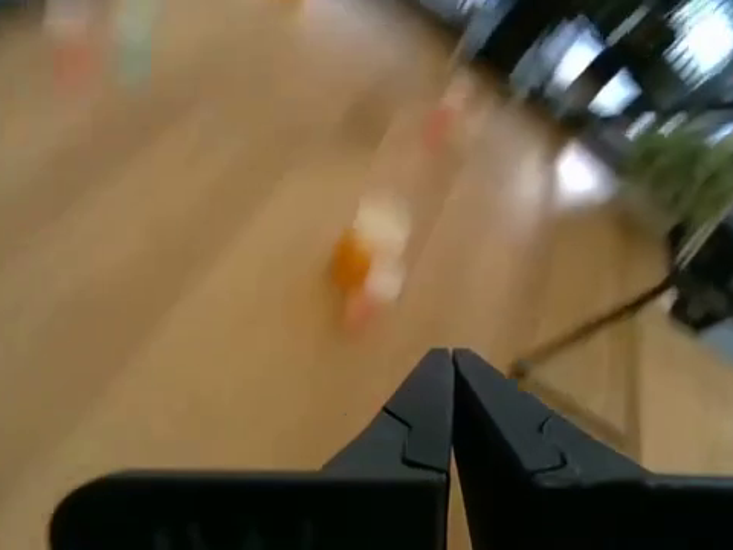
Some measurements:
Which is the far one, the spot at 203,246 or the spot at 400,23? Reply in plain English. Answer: That would be the spot at 400,23.
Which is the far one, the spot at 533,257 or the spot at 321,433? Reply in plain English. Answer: That would be the spot at 533,257.
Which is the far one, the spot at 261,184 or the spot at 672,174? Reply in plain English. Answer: That would be the spot at 672,174.
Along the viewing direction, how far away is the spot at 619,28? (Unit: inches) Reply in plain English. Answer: The spot at 619,28 sits about 19.7 inches away.
